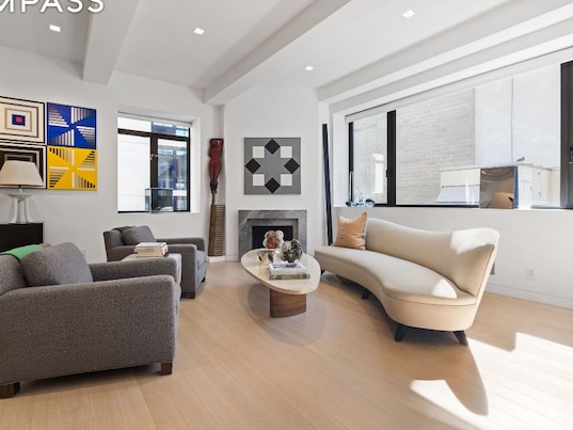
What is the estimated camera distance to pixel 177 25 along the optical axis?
3.60 m

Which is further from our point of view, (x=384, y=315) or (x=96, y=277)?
(x=384, y=315)

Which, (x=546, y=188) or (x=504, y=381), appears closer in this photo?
(x=504, y=381)

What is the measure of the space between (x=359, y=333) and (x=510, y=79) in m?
3.59

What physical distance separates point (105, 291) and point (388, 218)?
4098 mm

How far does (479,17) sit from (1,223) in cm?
576

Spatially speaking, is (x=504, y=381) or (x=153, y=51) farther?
(x=153, y=51)

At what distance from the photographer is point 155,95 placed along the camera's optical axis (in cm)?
514

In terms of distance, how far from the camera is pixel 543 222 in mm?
3439

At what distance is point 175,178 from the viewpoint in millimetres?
5720

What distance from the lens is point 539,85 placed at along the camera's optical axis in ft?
12.3

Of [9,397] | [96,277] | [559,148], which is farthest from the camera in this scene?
[559,148]

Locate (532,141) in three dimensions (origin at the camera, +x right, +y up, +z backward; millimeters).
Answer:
(2775, 834, -3805)

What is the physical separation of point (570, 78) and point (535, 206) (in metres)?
1.35

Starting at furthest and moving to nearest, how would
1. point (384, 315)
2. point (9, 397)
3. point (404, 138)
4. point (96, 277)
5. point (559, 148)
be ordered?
point (404, 138)
point (559, 148)
point (384, 315)
point (96, 277)
point (9, 397)

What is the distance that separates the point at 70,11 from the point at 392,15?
3338 mm

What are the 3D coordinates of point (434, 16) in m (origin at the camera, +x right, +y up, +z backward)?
(1.52, 2.05, -3.42)

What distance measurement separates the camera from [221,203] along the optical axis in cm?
571

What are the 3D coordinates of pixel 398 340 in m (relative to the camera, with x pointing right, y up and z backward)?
(0.82, -0.93, -2.45)

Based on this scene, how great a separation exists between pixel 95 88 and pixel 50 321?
410cm

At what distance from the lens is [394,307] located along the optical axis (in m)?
2.49

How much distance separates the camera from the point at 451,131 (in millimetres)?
4614

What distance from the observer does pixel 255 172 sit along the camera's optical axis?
5661mm
